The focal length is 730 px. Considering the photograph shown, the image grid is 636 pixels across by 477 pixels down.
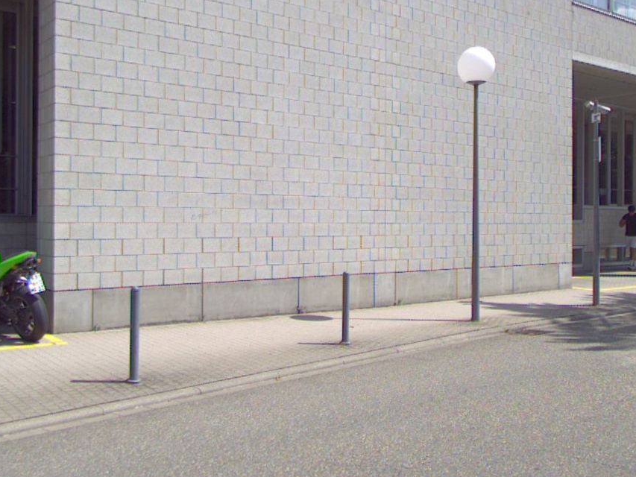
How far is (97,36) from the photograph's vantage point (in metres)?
9.08

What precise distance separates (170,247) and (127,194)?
915 millimetres

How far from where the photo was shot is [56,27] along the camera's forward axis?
876 cm

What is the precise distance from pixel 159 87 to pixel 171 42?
62 cm

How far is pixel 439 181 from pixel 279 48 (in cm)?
405

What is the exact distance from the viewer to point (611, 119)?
22549 mm

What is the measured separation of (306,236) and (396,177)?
7.30 feet

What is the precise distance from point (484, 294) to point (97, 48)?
7.95 metres

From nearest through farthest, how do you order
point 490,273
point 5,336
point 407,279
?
point 5,336
point 407,279
point 490,273

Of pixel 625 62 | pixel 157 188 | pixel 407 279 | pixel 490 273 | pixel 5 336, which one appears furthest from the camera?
pixel 625 62

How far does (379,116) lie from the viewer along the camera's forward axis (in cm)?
1236

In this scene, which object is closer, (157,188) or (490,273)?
(157,188)

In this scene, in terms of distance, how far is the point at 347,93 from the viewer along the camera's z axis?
11820mm

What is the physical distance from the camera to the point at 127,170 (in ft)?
30.8

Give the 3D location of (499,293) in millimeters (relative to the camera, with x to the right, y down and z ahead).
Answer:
(3319, 962, 13636)

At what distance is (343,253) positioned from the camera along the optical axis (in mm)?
11861

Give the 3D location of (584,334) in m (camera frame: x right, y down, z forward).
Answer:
(3.38, 1.17, 9.56)

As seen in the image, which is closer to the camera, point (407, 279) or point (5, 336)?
point (5, 336)

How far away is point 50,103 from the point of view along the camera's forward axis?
28.7ft

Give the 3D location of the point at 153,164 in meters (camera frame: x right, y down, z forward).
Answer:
(-2.20, -0.95, 9.63)

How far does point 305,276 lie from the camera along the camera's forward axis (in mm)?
11395

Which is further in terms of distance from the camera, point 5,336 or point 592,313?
point 592,313

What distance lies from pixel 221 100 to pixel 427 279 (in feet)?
16.6
